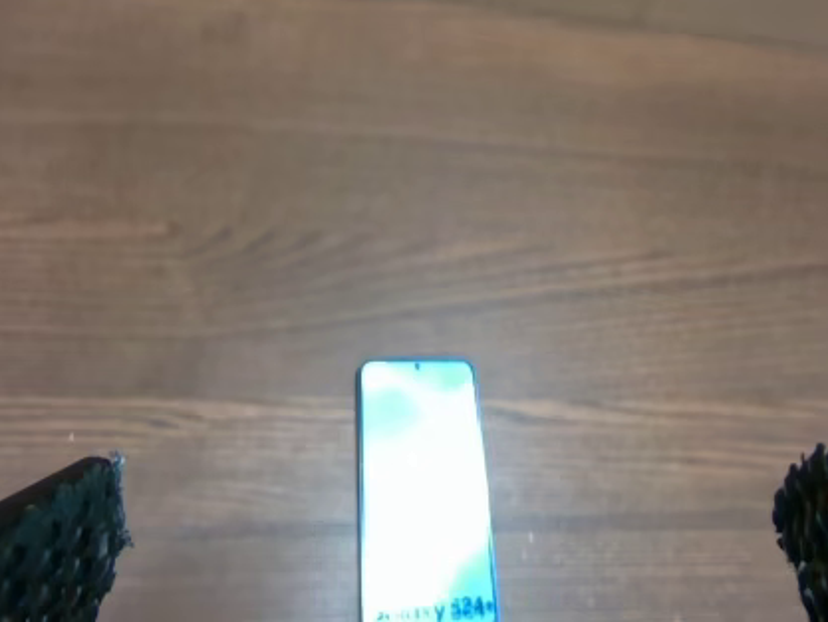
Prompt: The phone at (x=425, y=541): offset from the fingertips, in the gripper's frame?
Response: 0.4 centimetres left, 23.6 centimetres down, 19.4 centimetres forward.

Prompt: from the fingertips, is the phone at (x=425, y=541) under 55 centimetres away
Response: Yep.

